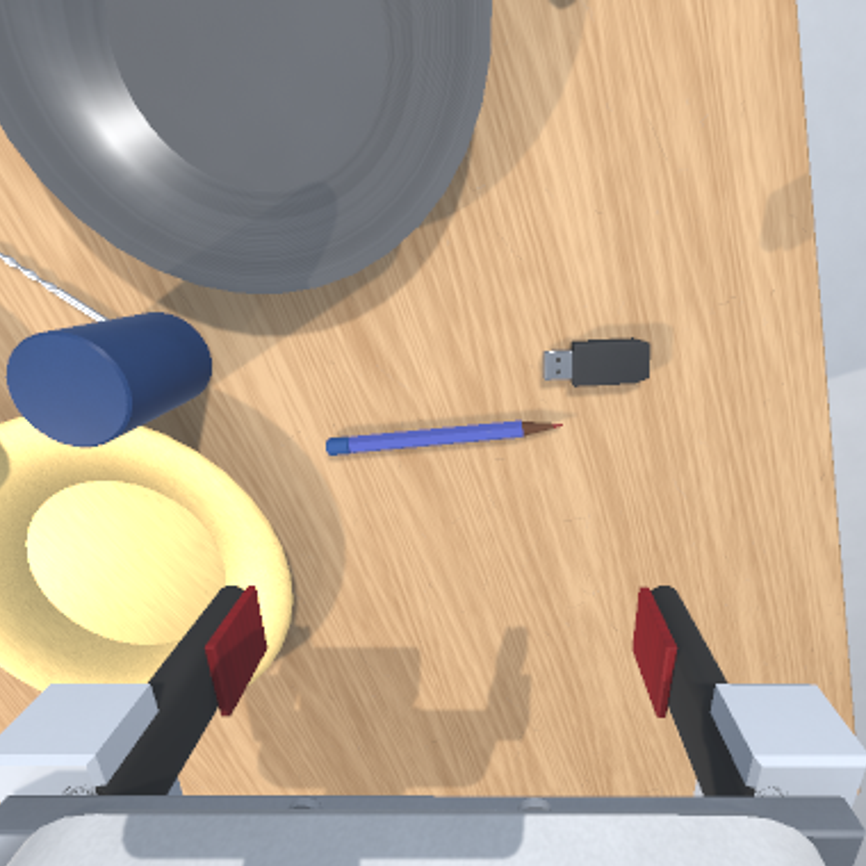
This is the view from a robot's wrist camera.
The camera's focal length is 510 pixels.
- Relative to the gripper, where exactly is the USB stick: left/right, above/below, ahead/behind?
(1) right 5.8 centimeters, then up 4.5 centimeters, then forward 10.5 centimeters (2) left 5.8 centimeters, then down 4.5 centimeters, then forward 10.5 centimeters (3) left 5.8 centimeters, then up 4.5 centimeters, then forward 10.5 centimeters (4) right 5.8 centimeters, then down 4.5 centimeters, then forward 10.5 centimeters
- (1)
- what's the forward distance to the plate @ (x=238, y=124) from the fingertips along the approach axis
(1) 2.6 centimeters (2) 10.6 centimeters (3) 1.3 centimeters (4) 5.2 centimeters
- (2)
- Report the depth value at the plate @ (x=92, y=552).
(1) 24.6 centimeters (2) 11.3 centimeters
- (1)
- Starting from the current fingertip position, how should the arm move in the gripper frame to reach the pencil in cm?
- Left 1.3 centimeters, then up 1.3 centimeters, then forward 10.3 centimeters.
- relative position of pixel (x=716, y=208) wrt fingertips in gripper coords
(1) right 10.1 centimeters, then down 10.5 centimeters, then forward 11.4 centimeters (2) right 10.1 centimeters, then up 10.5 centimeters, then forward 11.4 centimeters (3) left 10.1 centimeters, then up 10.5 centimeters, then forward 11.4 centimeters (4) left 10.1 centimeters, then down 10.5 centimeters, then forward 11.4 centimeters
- (2)
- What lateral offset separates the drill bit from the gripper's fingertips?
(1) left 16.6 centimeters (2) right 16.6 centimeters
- (1)
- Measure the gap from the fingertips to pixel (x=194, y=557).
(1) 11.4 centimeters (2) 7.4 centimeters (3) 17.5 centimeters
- (3)
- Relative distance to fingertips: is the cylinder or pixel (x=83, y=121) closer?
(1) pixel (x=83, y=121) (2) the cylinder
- (2)
